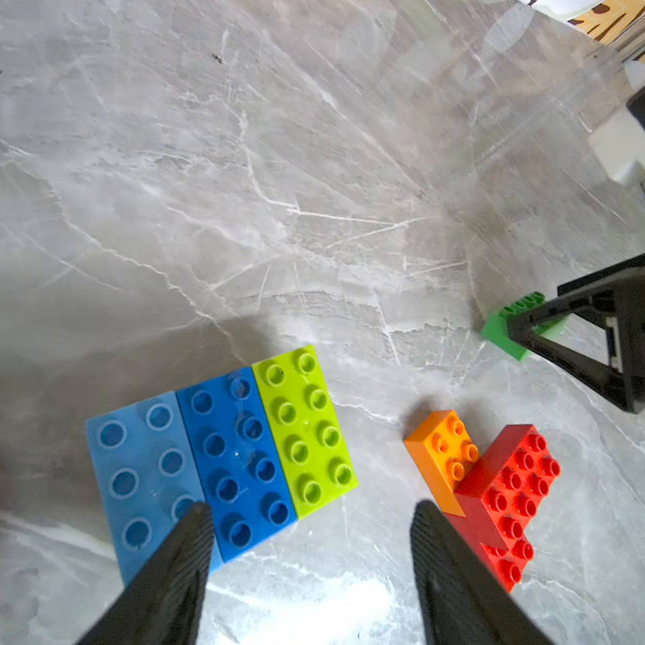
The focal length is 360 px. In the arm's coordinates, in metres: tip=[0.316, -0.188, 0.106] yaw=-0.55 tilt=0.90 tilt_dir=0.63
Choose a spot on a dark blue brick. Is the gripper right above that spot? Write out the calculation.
Dark blue brick: at (238, 458)
Going straight down, the gripper lands at: (252, 500)
Error right in the picture: about -0.007 m
Error up in the picture: about 0.015 m
Picture right, in the arm's axes = (cos(yaw), sin(yaw)) = (cos(-0.55), sin(-0.55)) = (0.853, -0.523)
Picture up, in the arm's axes = (-sin(yaw), cos(yaw)) = (0.523, 0.853)
Move = error right * picture right + error up * picture up = -0.007 * (0.853, -0.523) + 0.015 * (0.523, 0.853) = (0.002, 0.016) m
New position = tip + move = (0.316, -0.188) + (0.002, 0.016) = (0.318, -0.172) m
Distance to move = sqrt(0.002^2 + 0.016^2) = 0.016 m
Lined up (within 0.02 m)? 0.016 < 0.02, so yes
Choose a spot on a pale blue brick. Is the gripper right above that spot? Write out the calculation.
Pale blue brick: at (137, 463)
Going straight down, the gripper lands at: (252, 500)
Error right in the picture: about -0.043 m
Error up in the picture: about 0.013 m
Picture right, in the arm's axes = (cos(yaw), sin(yaw)) = (cos(-0.55), sin(-0.55)) = (0.853, -0.523)
Picture up, in the arm's axes = (-sin(yaw), cos(yaw)) = (0.523, 0.853)
Move = error right * picture right + error up * picture up = -0.043 * (0.853, -0.523) + 0.013 * (0.523, 0.853) = (-0.030, 0.034) m
New position = tip + move = (0.316, -0.188) + (-0.030, 0.034) = (0.286, -0.154) m
Distance to move = sqrt((-0.030)^2 + 0.034^2) = 0.045 m
Lined up (within 0.02 m)? 0.045 >= 0.02, so no
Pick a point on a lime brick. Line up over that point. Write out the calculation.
Lime brick: at (308, 430)
Going straight down, the gripper lands at: (252, 500)
Error right in the picture: about 0.024 m
Error up in the picture: about 0.025 m
Picture right, in the arm's axes = (cos(yaw), sin(yaw)) = (cos(-0.55), sin(-0.55)) = (0.853, -0.523)
Picture up, in the arm's axes = (-sin(yaw), cos(yaw)) = (0.523, 0.853)
Move = error right * picture right + error up * picture up = 0.024 * (0.853, -0.523) + 0.025 * (0.523, 0.853) = (0.034, 0.009) m
New position = tip + move = (0.316, -0.188) + (0.034, 0.009) = (0.350, -0.179) m
Distance to move = sqrt(0.034^2 + 0.009^2) = 0.035 m
Lined up to begin with (within 0.02 m)? 0.035 >= 0.02, so no
